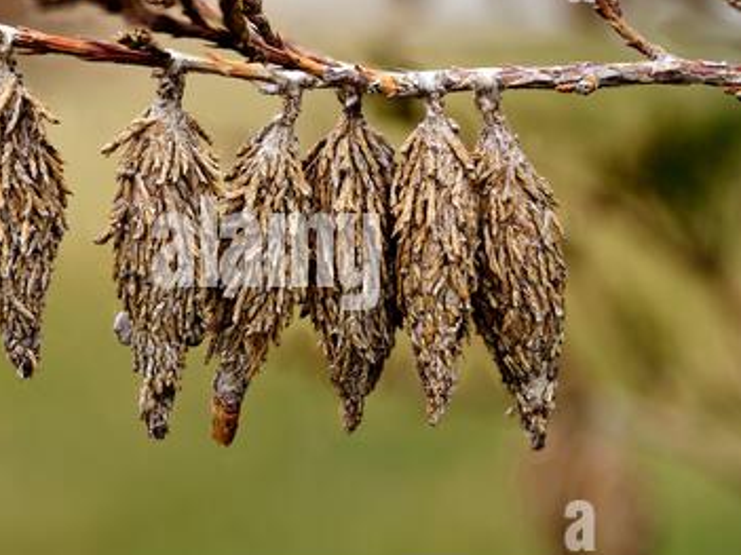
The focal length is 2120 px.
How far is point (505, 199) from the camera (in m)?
0.269
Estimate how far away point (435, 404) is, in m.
0.263
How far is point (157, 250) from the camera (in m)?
0.261
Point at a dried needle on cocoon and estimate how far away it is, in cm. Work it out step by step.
Position in the image: (161, 245)
Endpoints: (157, 435), (169, 72)
Size in the image = sqrt((169 - 157)**2 + (435 - 72)**2) = 363 px
Real size ~ 4.5 cm
Depth = focal length * real size / size in the image = 2120 * 4.5 / 363 = 26.3 cm
